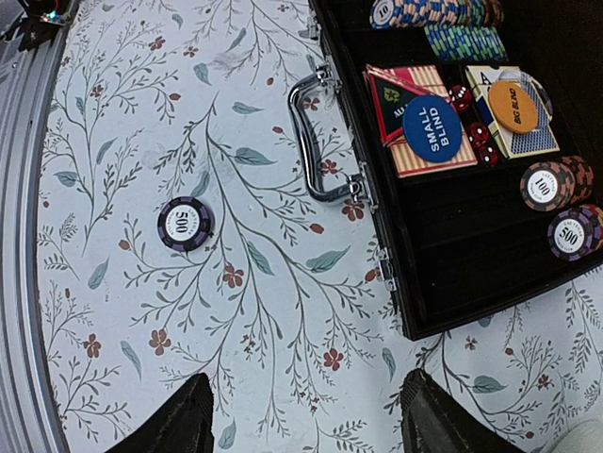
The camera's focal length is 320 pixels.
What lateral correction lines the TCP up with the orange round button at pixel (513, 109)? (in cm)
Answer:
16 cm right.
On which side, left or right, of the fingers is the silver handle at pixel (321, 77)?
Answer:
Right.
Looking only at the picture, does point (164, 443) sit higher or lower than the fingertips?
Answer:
Lower.
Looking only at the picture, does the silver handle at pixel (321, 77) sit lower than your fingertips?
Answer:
No.
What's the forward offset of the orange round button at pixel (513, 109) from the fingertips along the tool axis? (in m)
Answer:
0.16 m.
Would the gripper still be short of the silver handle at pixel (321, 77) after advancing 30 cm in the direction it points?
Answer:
No.
